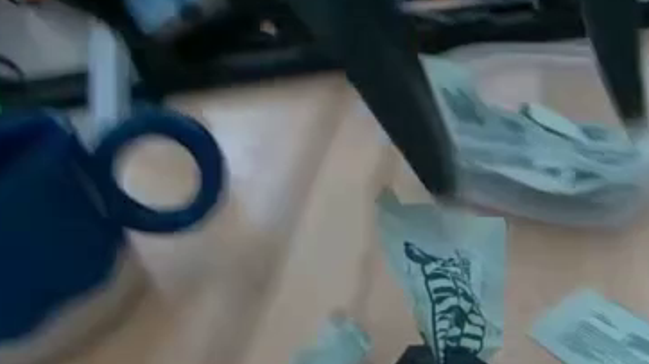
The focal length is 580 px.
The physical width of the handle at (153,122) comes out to 5.9 centimeters.
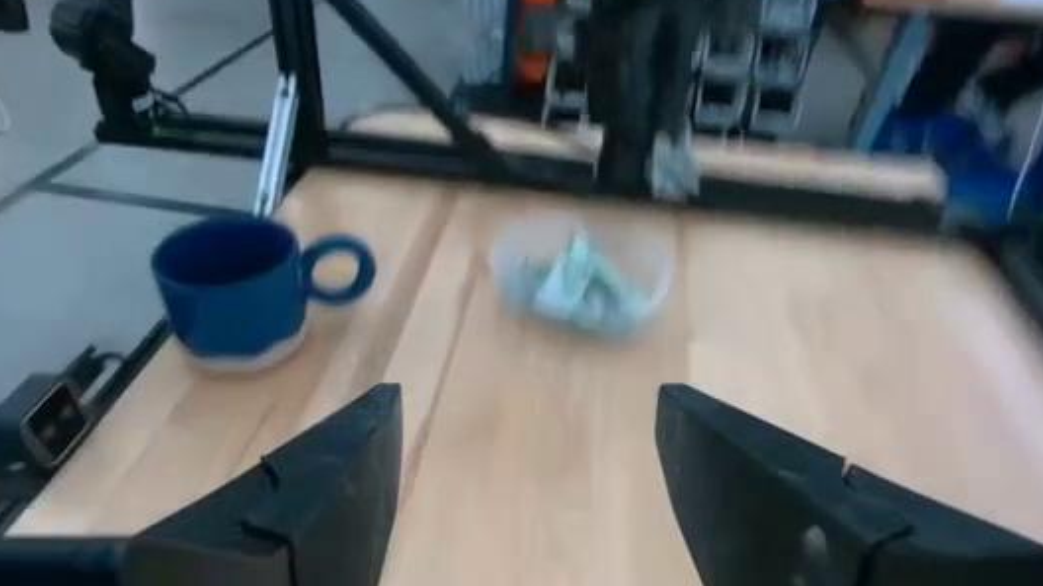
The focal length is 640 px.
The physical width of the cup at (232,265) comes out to 15.5 centimeters.
